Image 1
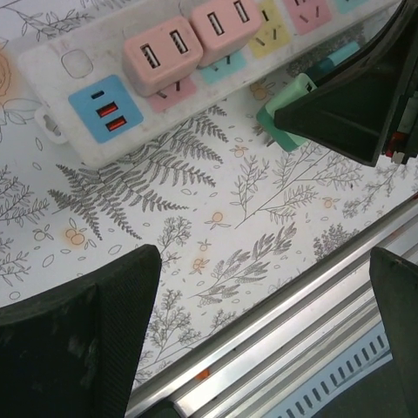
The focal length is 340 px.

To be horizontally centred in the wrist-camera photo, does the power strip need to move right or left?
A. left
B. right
B
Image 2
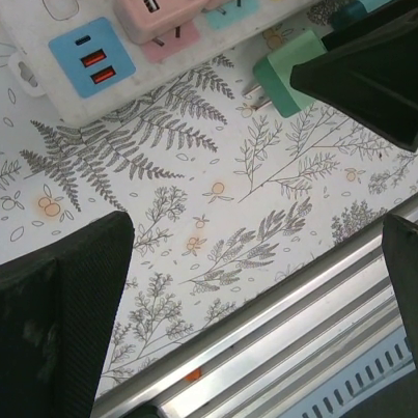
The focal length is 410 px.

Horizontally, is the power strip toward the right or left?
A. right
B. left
B
